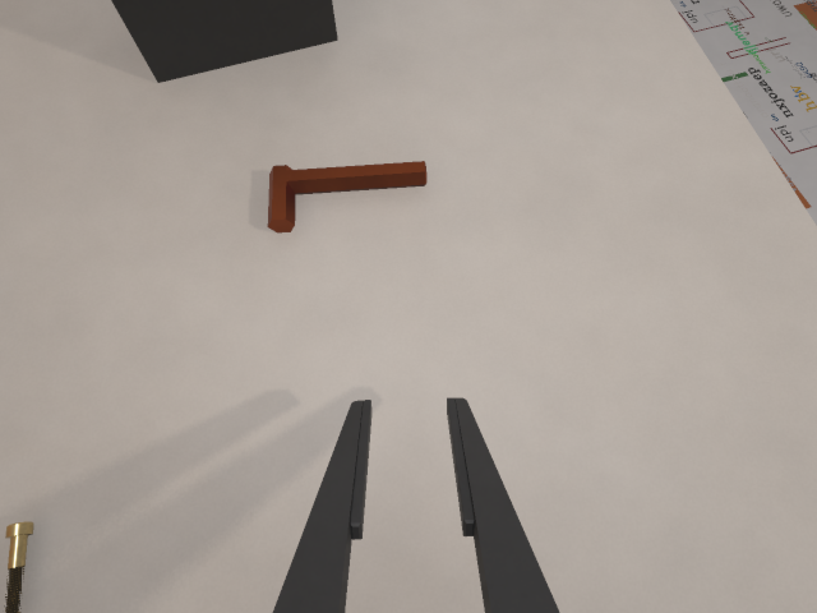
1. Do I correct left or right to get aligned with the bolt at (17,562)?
Left, no doubt.
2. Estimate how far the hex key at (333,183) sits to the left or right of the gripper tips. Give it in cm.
Something like 2.6 cm left.
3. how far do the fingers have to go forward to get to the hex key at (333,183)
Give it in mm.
Approximately 74 mm.
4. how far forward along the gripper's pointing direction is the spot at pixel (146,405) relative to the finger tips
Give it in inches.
Around 0.7 in forward.
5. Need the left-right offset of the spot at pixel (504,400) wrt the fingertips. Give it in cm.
Probably 3.0 cm right.
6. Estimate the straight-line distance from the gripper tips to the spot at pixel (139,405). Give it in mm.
About 87 mm.
